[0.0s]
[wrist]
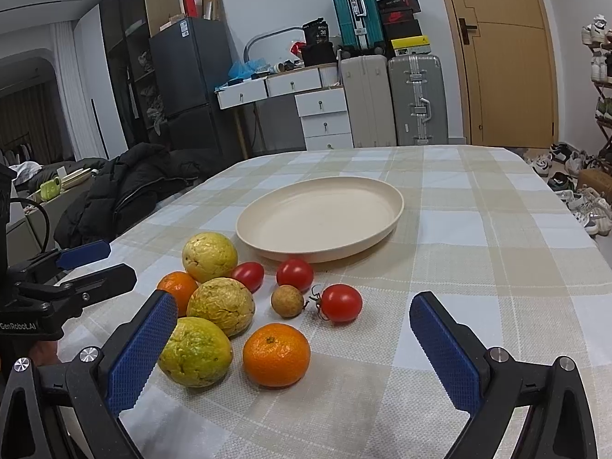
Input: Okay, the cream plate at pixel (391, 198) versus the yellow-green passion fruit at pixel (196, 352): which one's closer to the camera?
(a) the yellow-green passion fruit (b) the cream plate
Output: (a) the yellow-green passion fruit
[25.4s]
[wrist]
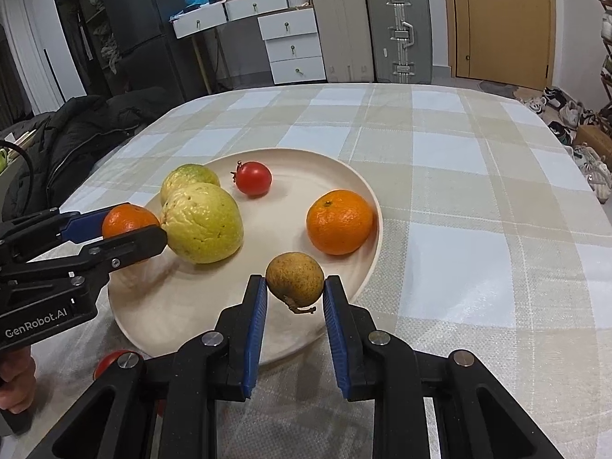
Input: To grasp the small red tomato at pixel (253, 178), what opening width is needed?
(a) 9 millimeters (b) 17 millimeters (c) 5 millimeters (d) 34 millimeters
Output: (d) 34 millimeters
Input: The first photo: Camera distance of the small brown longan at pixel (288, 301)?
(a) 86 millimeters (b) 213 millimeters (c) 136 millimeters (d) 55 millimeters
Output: (b) 213 millimeters
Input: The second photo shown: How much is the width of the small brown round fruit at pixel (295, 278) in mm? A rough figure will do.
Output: 27 millimeters
